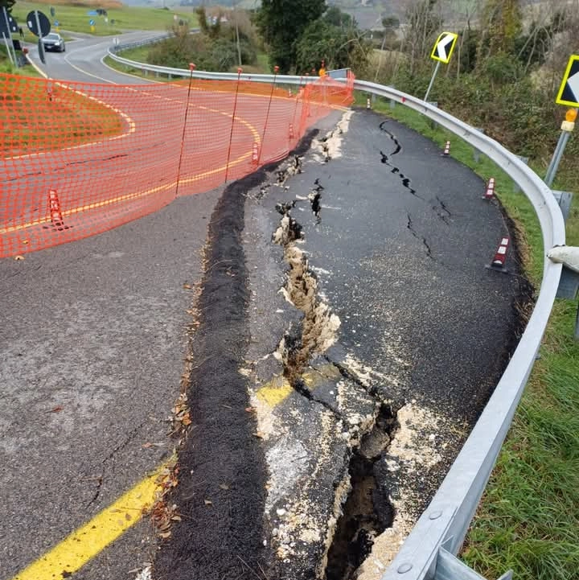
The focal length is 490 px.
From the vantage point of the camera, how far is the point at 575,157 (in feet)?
33.4

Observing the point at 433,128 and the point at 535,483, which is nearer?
the point at 535,483

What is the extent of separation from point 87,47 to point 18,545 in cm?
4502

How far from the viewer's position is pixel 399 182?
27.0 ft

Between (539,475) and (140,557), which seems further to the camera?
(539,475)

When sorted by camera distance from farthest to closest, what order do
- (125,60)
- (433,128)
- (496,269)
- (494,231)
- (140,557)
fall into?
(125,60), (433,128), (494,231), (496,269), (140,557)

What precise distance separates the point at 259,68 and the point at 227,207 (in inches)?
1032

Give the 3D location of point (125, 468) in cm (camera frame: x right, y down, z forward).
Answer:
(-89, 97, 267)

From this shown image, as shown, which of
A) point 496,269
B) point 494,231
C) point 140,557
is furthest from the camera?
point 494,231

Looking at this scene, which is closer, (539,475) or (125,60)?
(539,475)

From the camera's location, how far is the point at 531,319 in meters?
2.91

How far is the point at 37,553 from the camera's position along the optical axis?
220 cm

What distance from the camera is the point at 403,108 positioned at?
1595 cm

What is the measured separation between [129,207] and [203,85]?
17.1 metres

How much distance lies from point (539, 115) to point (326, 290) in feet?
31.9

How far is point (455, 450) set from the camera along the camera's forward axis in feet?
9.64

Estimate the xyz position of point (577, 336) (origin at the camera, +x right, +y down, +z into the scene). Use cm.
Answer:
(234, 38, 397)

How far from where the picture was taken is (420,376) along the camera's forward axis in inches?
139

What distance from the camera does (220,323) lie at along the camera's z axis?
4.01 meters

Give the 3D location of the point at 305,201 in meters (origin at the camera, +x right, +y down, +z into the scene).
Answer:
(0.23, -1.28, 7.09)

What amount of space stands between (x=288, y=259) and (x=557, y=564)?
12.3ft

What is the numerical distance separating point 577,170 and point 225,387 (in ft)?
30.9

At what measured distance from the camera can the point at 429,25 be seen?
19.0 meters
